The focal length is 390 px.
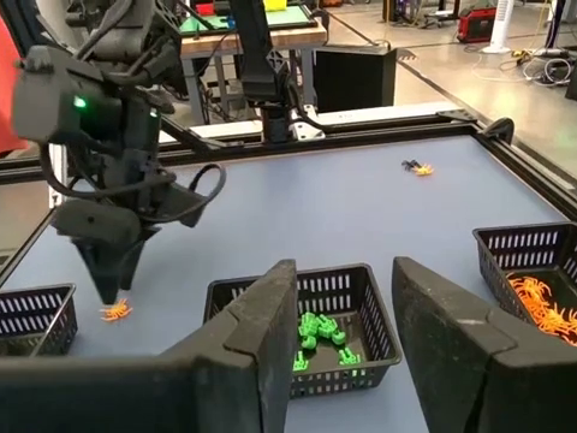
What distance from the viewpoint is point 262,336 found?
65mm

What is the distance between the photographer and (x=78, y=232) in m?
0.33

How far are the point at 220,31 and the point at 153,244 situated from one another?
65.80 inches

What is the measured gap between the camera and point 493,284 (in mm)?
389

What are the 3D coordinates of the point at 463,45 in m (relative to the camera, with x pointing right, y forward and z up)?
(2.150, 4.666, 2.105)

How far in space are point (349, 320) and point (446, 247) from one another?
16.9cm

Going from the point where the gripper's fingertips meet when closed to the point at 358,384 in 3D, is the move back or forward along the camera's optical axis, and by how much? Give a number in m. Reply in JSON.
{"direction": "forward", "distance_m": 0.213}

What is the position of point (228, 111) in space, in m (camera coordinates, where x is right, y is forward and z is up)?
(-0.436, 2.901, 0.778)

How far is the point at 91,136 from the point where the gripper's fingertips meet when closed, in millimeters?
321

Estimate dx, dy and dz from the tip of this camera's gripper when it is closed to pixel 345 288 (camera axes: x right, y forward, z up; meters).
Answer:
(0.042, 0.277, -0.053)

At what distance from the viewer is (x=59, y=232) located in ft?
1.08

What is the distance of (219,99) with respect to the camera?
116.40 inches

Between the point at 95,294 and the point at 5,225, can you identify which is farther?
the point at 5,225

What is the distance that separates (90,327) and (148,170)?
0.585ft

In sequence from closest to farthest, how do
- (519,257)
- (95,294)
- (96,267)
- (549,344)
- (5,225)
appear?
(549,344)
(96,267)
(519,257)
(95,294)
(5,225)

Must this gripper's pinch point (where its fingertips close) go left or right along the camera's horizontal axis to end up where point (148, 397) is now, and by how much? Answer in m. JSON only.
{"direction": "left", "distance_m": 0.028}

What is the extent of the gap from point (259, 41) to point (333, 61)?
2107mm

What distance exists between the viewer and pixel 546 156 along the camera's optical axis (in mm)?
2337

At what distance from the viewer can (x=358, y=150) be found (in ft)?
2.31

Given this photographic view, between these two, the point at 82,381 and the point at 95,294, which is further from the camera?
the point at 95,294

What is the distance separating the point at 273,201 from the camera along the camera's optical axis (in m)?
0.59

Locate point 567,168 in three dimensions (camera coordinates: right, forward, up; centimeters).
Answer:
(164.6, 221.0, 28.0)

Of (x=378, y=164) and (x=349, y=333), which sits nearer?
(x=349, y=333)

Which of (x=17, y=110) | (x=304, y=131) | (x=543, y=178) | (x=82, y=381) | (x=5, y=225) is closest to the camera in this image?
(x=82, y=381)

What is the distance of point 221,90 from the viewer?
2879 millimetres

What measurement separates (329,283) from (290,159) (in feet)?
1.18

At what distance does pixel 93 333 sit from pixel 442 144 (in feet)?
2.02
